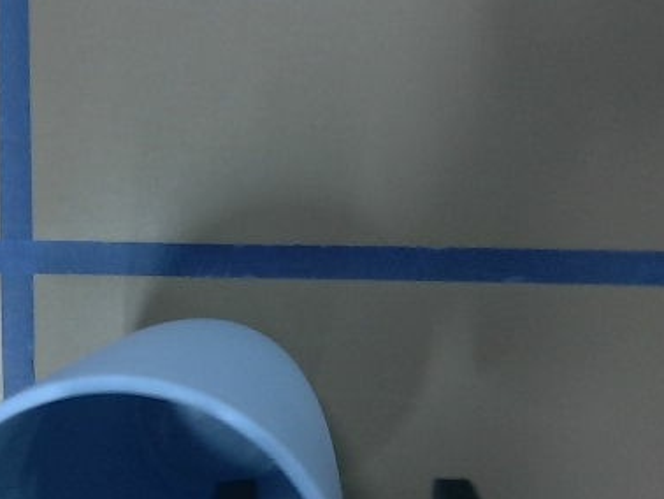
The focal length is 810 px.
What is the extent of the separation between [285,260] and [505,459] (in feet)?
0.277

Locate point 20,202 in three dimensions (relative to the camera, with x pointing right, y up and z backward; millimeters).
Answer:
(-90, 13, -229)

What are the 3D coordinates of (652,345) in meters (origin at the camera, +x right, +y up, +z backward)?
(0.089, -0.027, -0.233)

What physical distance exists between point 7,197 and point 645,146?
17.8 centimetres

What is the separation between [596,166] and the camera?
227mm

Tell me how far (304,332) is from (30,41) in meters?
0.113

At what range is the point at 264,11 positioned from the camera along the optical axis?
22.3 cm

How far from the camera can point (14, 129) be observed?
0.226 meters

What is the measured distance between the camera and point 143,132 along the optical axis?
0.743 ft

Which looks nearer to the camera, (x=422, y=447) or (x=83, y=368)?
(x=83, y=368)

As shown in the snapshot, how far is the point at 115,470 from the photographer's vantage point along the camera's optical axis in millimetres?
221

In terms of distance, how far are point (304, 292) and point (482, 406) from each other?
0.060 m

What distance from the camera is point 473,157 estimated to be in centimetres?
22.7

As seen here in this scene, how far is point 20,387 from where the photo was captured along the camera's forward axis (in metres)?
0.236

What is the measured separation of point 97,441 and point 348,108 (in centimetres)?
11.4

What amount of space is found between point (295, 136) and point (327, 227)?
0.027m

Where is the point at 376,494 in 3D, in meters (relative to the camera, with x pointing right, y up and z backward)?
(0.013, -0.071, -0.238)

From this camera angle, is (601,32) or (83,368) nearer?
(83,368)

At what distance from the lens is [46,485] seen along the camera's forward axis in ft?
0.617

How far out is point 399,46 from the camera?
0.224 metres

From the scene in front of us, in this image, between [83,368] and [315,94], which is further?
[315,94]
